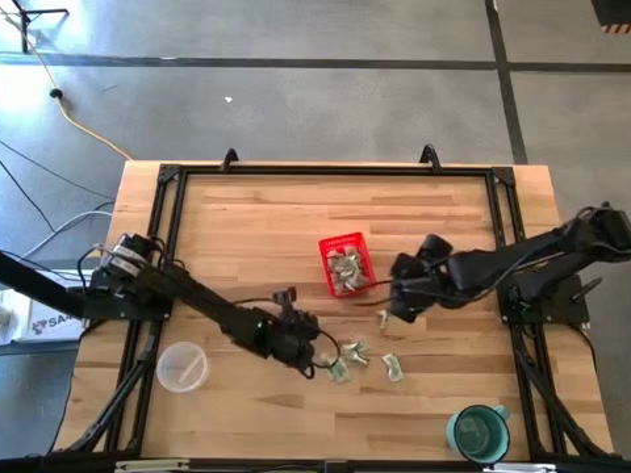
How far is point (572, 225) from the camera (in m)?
0.660
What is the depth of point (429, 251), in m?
0.861
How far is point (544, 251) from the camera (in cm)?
66.7
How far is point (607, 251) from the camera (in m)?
0.658
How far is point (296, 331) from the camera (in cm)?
89.5
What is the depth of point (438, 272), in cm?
74.2
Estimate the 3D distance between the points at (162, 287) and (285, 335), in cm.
27.0
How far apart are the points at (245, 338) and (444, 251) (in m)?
0.437
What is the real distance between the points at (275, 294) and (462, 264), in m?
0.428
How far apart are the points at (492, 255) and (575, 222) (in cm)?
13.4
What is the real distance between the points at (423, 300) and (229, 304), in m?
0.346
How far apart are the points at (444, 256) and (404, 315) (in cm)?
14.9
